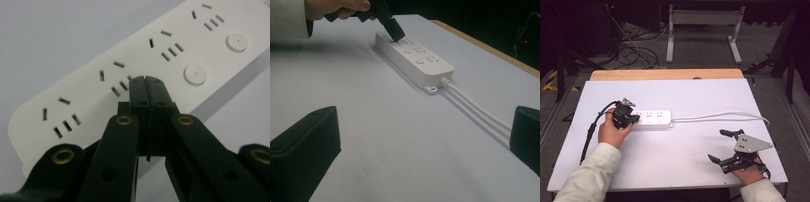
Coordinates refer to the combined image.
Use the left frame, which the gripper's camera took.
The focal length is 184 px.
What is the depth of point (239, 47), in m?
0.128
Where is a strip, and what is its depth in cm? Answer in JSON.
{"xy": [92, 101], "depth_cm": 11.4}
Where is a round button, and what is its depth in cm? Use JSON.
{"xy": [195, 74], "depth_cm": 12.1}
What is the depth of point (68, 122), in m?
0.109
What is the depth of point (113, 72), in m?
0.121
